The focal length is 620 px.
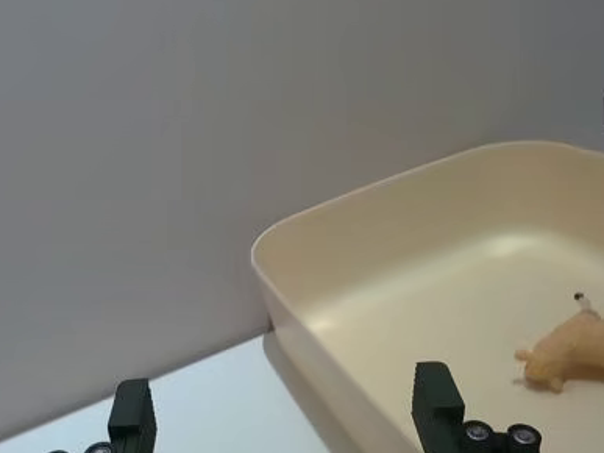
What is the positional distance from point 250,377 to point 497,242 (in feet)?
0.712

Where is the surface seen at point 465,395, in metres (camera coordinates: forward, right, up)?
(0.347, 0.092, -0.095)

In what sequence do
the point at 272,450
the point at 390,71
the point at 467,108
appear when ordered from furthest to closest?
the point at 467,108 > the point at 390,71 > the point at 272,450

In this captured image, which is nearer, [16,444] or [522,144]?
[16,444]

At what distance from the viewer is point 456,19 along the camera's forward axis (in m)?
0.431

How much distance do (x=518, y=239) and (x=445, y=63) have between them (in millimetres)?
145

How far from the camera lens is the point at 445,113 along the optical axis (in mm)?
453

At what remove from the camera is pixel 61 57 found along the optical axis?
0.325 metres

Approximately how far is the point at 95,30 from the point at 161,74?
1.67 inches

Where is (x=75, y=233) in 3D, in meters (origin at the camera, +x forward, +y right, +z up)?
(0.357, -0.135, -0.004)

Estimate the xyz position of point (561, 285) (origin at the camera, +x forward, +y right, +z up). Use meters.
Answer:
(0.430, 0.176, -0.040)

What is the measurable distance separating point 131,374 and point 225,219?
0.122m

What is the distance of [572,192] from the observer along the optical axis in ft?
1.463

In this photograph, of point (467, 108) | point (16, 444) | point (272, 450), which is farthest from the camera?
point (467, 108)

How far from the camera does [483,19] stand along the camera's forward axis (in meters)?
0.440

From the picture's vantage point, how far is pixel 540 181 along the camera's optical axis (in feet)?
1.522

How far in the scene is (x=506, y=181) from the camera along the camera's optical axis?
47.4 centimetres

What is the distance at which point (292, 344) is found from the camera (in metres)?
0.357

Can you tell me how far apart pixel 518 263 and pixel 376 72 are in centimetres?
17.4

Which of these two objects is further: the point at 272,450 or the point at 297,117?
the point at 297,117

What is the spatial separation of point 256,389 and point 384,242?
0.467 feet

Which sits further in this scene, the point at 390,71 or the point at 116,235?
the point at 390,71

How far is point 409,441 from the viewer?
0.228 metres
